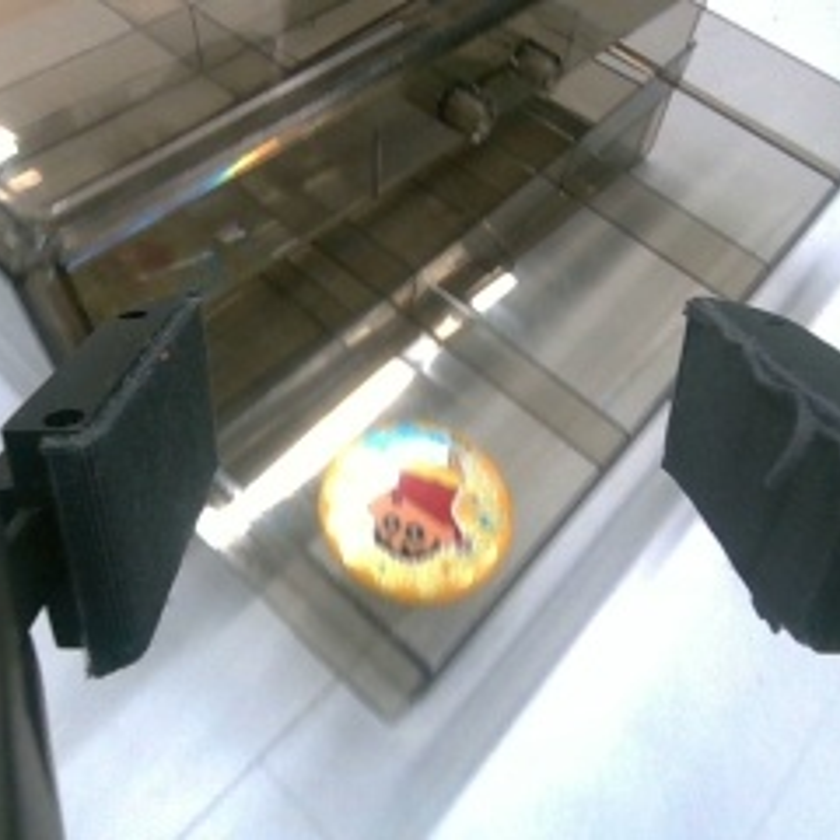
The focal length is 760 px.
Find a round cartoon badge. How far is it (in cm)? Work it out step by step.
Location: (414, 498)
Opposite edges: (320, 514), (509, 514)
Size in the image = 509 - 320 = 189 px
Physical size ≈ 4.2 cm
Distance from the camera = focal length × physical size / size in the image = 760 × 4.2 / 189 = 16.9 cm
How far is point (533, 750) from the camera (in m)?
0.179
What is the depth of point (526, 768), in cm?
17.7
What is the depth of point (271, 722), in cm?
18.0
